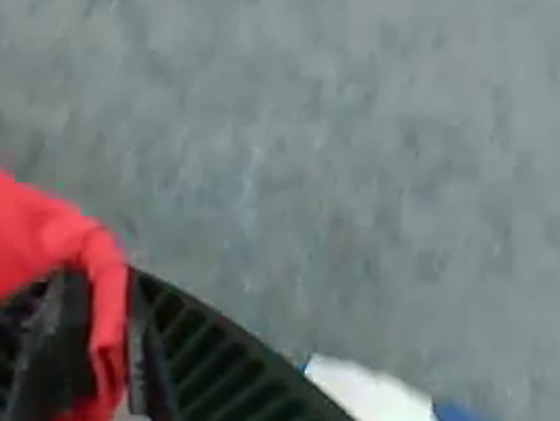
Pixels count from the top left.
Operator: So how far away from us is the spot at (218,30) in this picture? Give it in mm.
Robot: ~331 mm
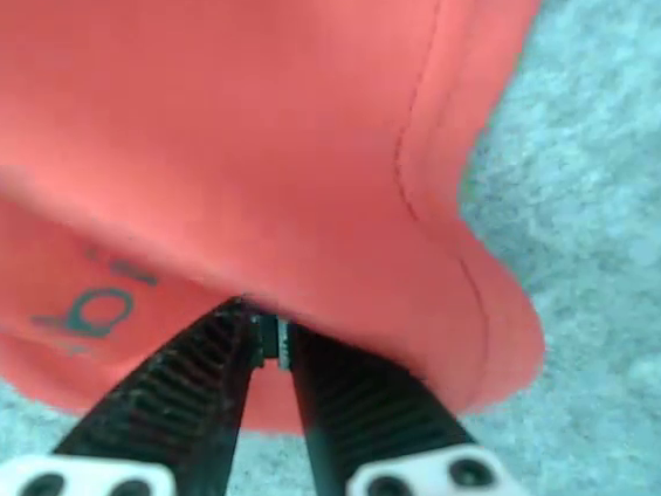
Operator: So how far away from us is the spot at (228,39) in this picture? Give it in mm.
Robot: ~94 mm
